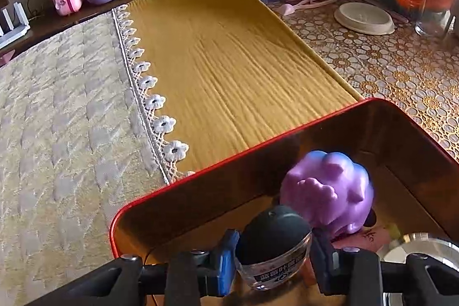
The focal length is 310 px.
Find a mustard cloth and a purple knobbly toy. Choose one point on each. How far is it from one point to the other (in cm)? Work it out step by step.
Mustard cloth: at (239, 79), depth ≈ 29.7 cm
Purple knobbly toy: at (331, 191), depth ≈ 15.2 cm
Difference across the image ≈ 11.4 cm
Depth difference = 29.7 - 15.2 = 14.5 cm
Total distance = √(difference across the image² + depth difference²) = √(11.4² + 14.5²) = 18.4 cm
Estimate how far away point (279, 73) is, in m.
0.304
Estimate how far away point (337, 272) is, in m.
0.103
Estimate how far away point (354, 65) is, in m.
0.320
